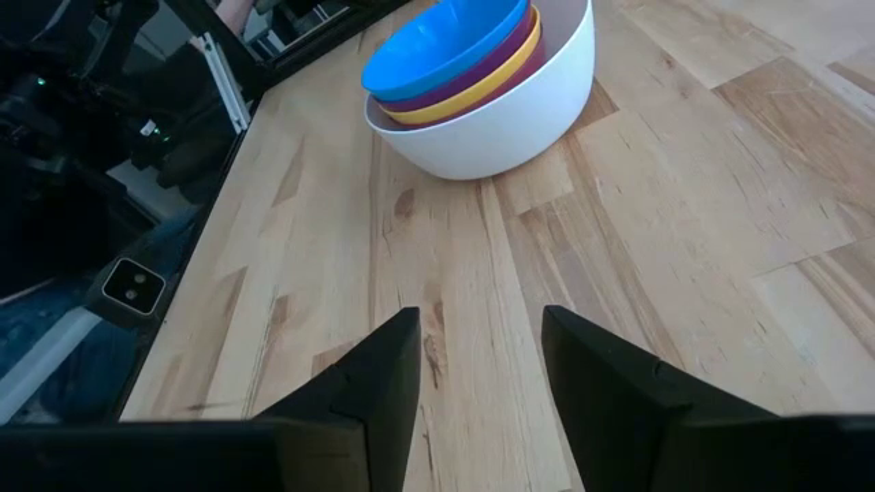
fingertips to the blue bowl @ <457, 32> ... 0.271 m
fingertips to the yellow bowl @ <445, 108> ... 0.168 m
fingertips to the purple bowl @ <490, 62> ... 0.172 m
fingertips to the white bowl @ <484, 142> ... 0.155 m
